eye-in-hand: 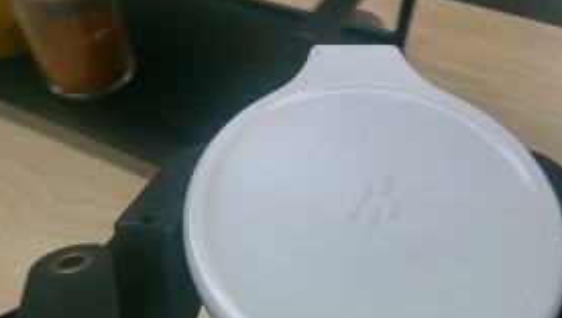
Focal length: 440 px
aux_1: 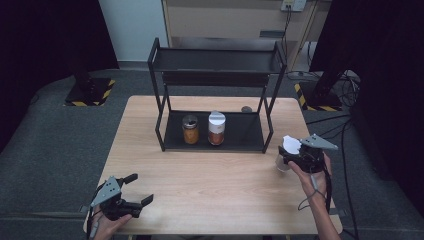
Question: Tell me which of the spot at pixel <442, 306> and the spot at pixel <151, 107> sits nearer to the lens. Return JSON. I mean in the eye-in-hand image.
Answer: {"estimate": "spot at pixel <442, 306>"}

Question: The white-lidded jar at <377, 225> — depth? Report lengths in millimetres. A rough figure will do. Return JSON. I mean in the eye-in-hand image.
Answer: {"estimate_mm": 72}

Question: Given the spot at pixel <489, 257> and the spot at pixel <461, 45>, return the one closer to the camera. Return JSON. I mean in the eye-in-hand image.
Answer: {"estimate": "spot at pixel <489, 257>"}

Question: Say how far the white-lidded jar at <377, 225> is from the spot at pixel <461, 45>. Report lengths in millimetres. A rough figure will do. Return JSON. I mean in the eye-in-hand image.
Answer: {"estimate_mm": 348}

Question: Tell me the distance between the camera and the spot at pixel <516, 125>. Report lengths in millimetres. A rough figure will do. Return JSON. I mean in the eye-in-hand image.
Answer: {"estimate_mm": 306}

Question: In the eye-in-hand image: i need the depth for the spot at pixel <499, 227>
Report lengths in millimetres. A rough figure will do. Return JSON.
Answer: {"estimate_mm": 70}

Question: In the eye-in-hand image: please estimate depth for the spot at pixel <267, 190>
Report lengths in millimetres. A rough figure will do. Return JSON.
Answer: {"estimate_mm": 78}

